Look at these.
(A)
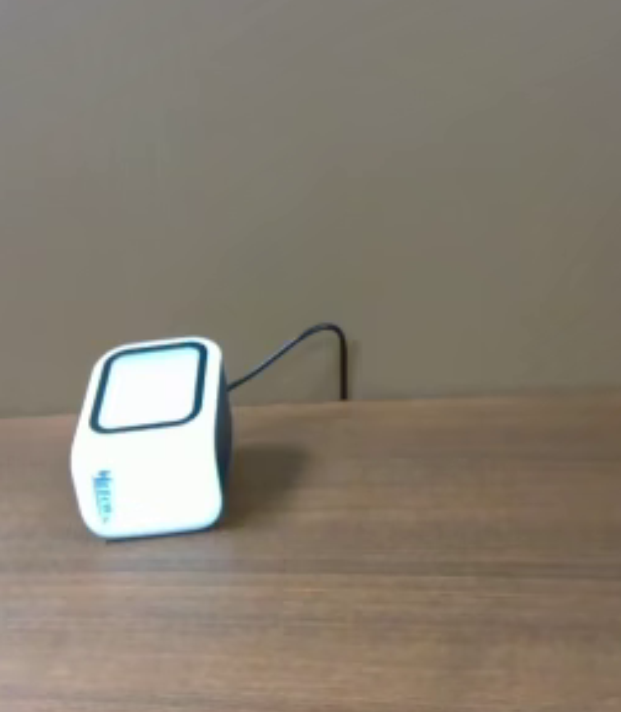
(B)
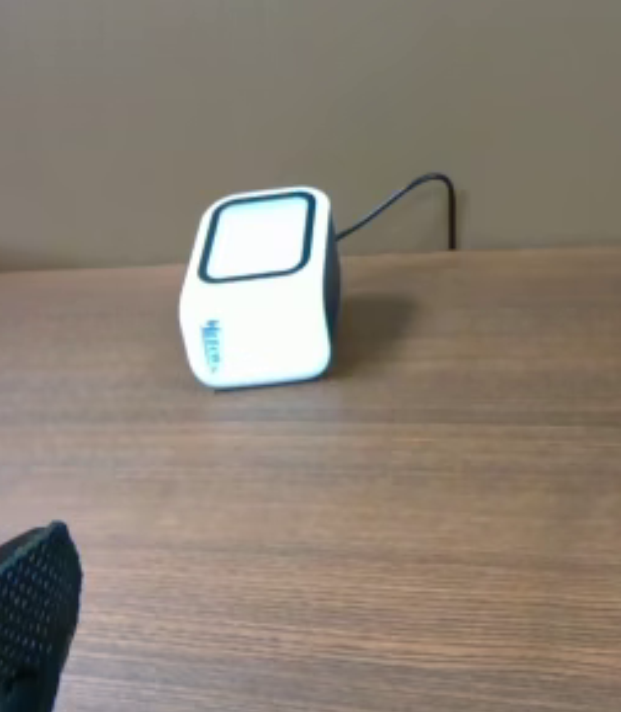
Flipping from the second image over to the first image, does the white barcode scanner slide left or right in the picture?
left
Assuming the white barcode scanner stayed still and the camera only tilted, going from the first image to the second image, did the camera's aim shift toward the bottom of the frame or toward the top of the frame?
toward the bottom of the frame
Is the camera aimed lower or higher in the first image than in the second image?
higher
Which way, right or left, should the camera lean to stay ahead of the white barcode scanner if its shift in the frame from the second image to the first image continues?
left
